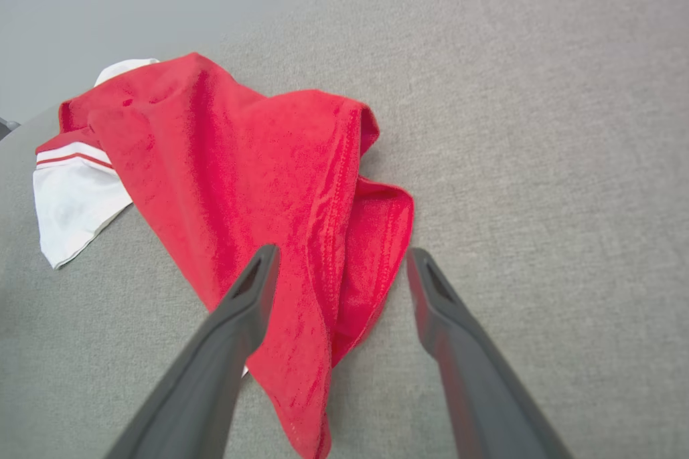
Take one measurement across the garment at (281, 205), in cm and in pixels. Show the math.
Physical size ≈ 15.2 cm
Opposite edges: (191, 284), (376, 124)
Apparent size = √((376 − 191)² + (284 − 124)²) = 245 px
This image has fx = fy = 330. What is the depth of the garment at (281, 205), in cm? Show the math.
Distance from the camera = focal length × physical size / apparent size = 330 × 15.2 / 245 = 20.5 cm
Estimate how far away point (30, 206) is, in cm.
35.4
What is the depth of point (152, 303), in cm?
23.5
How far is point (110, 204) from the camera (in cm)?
27.6
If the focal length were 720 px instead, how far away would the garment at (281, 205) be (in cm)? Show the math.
Distance from the camera = focal length × physical size / apparent size = 720 × 15.2 / 245 = 44.7 cm
